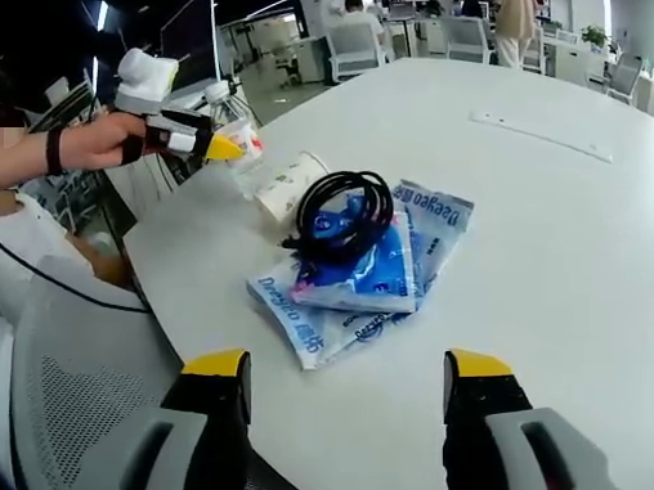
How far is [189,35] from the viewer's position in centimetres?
43.0

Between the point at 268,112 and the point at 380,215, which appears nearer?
the point at 380,215

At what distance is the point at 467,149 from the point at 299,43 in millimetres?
4290

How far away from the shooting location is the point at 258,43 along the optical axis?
377.5 cm

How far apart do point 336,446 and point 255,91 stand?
4.811m

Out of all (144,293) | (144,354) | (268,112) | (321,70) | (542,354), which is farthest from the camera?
(321,70)

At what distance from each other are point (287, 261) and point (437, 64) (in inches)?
36.74

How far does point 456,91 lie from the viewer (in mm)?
531

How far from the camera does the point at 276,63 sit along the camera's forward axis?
3881 mm

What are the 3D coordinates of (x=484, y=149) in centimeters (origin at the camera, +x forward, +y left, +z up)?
(34.3, -23.8, 14.2)

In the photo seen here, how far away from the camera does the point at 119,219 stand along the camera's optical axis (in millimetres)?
2255

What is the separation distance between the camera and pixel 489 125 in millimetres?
390

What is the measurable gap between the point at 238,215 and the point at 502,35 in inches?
102.19

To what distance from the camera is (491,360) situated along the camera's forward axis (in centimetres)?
8.8

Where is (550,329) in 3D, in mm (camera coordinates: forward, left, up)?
(159, -182, -73)

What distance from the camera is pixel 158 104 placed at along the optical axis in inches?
9.20

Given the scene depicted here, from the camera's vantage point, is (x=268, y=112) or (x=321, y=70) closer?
(x=268, y=112)

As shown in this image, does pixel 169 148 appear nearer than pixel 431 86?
Yes

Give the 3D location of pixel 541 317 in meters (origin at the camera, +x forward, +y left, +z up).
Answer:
(0.169, -0.177, -0.063)

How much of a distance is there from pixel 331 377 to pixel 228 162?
279 millimetres

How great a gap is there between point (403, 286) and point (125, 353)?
0.927ft

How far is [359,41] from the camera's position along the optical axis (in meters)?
1.872

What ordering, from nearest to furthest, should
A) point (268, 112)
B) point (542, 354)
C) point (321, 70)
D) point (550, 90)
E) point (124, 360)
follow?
point (542, 354)
point (124, 360)
point (550, 90)
point (268, 112)
point (321, 70)
